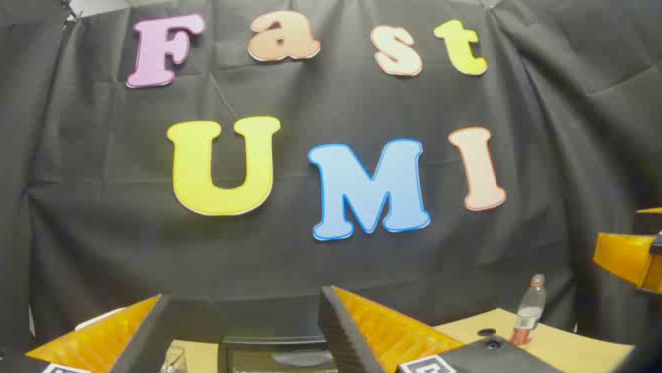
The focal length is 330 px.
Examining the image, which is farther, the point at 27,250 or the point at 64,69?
the point at 64,69

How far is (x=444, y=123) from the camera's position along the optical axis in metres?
1.11

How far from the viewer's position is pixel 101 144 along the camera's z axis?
2.825 ft

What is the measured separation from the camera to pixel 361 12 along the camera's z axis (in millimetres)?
1236

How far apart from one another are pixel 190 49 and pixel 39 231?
979 millimetres

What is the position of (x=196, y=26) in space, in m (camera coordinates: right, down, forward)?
(-0.528, -0.765, 1.092)

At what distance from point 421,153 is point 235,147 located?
619mm

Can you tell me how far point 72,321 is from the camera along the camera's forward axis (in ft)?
2.33

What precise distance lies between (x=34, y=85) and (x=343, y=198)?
3.941 feet

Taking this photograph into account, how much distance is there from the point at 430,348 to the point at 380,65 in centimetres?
120.8

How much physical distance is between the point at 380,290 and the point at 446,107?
0.76 metres

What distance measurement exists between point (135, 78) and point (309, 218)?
876 mm

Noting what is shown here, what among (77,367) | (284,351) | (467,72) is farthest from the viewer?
(467,72)

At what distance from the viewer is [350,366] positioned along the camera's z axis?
10.2 centimetres

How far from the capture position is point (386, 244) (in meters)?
0.96

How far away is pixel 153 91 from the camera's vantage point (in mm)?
972

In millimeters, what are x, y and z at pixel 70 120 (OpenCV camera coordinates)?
(-913, -251, 830)

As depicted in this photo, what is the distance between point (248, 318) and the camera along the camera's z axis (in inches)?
33.58

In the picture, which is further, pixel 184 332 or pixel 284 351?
pixel 184 332

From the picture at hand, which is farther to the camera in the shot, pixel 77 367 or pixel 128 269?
pixel 128 269

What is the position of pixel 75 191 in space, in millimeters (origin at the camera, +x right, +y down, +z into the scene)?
(-798, 47, 777)

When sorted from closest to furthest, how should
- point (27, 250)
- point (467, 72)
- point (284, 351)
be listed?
point (284, 351) < point (27, 250) < point (467, 72)

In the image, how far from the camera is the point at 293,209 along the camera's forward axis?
3.090 ft
